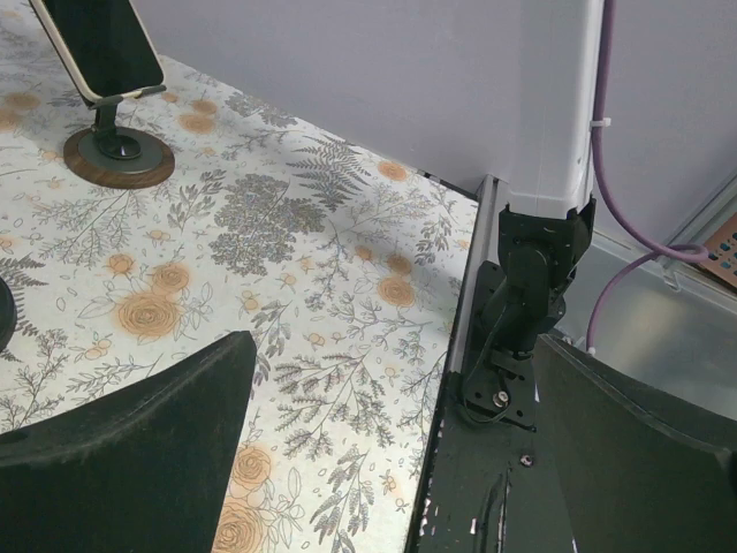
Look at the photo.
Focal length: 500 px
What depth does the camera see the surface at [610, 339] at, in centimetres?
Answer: Around 54.4 cm
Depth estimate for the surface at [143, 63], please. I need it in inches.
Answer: Around 17.4 in
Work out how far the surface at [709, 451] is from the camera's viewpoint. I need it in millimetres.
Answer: Around 63 mm
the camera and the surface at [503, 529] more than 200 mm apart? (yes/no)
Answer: Yes
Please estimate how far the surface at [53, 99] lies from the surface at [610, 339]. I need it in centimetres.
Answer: Around 64.7 cm
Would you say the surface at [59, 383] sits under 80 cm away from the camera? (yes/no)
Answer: Yes
